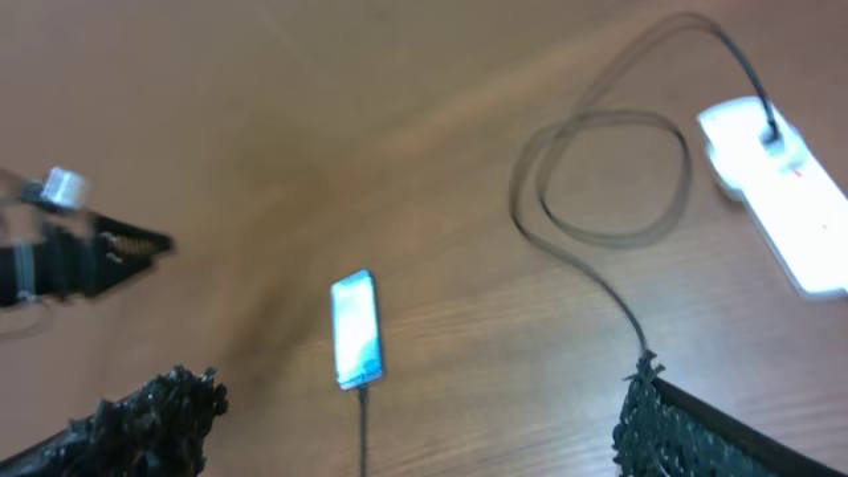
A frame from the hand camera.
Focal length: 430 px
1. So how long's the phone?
It's 16.8 centimeters long.
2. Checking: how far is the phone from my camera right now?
Its depth is about 59.9 centimeters.
